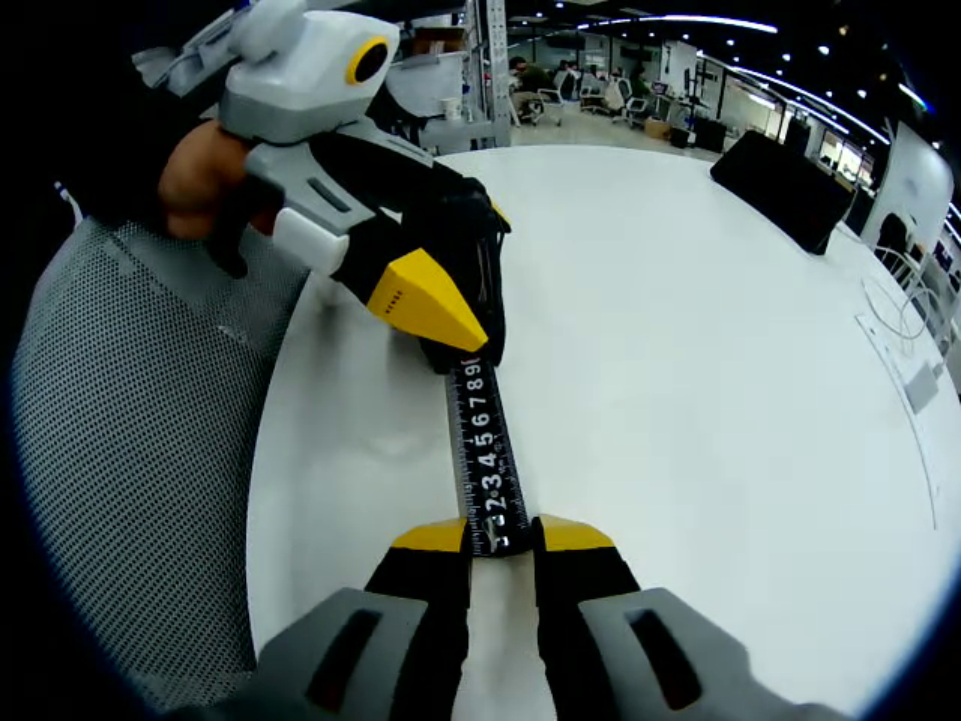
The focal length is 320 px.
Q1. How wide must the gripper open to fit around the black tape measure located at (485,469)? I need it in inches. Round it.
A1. about 1 inch

